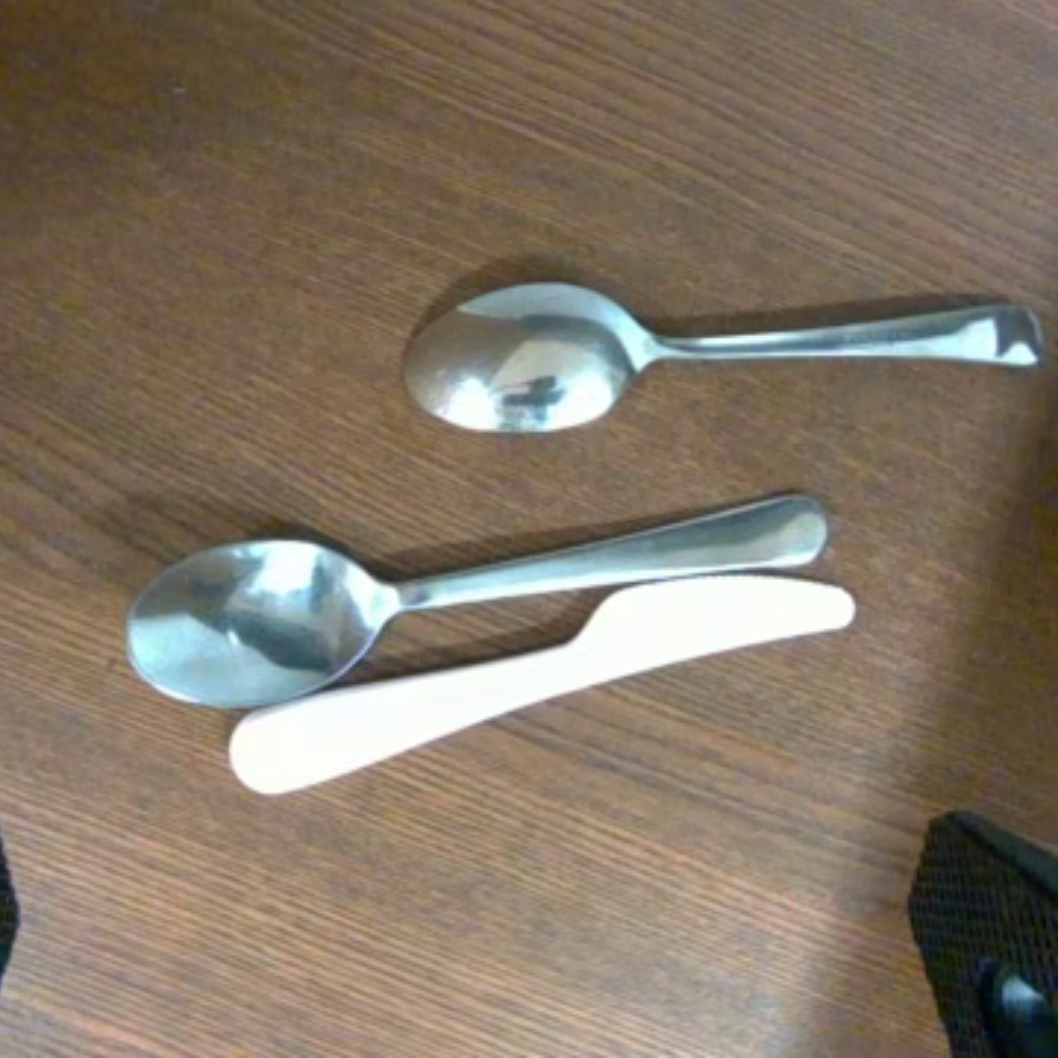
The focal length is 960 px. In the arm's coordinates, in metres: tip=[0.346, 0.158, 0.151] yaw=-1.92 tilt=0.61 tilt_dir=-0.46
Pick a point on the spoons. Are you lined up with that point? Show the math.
Spoons: pixel (263, 615)
Spot straight below the gripper: (418, 749)
Offset right in the picture ~ -0.040 m
Offset up in the picture ~ 0.034 m
Picture right, in the arm's axes = (cos(yaw), sin(yaw)) = (cos(-1.92), sin(-1.92)) = (-0.342, -0.940)
Picture up, in the arm's axes = (-sin(yaw), cos(yaw)) = (0.940, -0.342)
Move = offset right * picture right + offset up * picture up = -0.040 * (-0.342, -0.940) + 0.034 * (0.940, -0.342) = (0.046, 0.026) m
Goal = tip + move = (0.346, 0.158) + (0.046, 0.026) = (0.392, 0.184) m
Length of the move = sqrt(0.046**2 + 0.026**2) = 0.053 m
Lined up (within 0.02 m)? 0.053 >= 0.02, so no
